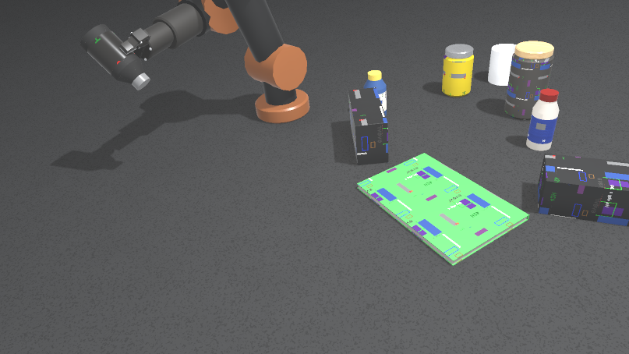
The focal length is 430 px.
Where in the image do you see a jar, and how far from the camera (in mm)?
(457,70), 981 mm

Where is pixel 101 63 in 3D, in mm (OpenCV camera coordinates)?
(-363, -194, 742)

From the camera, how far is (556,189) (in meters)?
0.629

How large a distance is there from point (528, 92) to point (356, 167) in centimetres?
38.8

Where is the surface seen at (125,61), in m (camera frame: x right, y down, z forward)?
(-0.320, -0.196, 0.738)

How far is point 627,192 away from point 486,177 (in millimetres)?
213

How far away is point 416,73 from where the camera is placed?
116.7 cm

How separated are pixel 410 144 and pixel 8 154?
3.037 ft

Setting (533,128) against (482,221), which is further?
(533,128)

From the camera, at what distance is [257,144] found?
0.940 m

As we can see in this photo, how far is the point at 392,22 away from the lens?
1.586 metres

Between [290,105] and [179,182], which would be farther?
[290,105]

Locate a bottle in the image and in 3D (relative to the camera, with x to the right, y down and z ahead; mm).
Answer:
(114, 56), at (-338, -203, 733)

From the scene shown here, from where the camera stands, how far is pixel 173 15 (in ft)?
2.706

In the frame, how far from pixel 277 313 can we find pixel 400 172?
0.347 metres

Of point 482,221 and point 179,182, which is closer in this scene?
point 482,221

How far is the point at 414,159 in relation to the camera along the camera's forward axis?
0.808m

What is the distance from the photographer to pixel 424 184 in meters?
0.741

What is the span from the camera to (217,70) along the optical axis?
135.3 centimetres

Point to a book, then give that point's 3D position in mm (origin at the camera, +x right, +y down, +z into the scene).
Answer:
(442,207), at (206, 48, 687)
